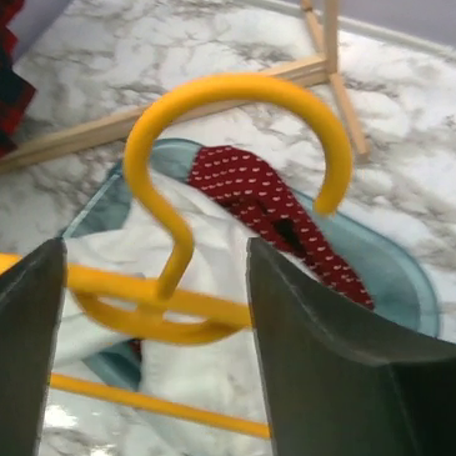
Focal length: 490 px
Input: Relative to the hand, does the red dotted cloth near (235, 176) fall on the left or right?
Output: It's right for the red dotted cloth near (235, 176).
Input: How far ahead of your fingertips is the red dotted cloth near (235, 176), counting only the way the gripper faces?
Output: Approximately 0.216 meters.
